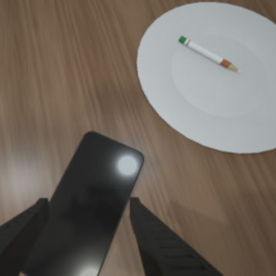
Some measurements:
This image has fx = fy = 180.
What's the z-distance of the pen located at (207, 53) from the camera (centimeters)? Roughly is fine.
26 cm
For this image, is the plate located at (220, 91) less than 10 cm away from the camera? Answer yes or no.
No
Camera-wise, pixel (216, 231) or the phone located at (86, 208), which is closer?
The phone located at (86, 208)
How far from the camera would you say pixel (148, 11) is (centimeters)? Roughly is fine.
28 cm
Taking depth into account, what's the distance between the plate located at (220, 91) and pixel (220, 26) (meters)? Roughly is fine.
0.10 m
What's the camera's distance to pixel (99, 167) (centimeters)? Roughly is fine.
19 cm
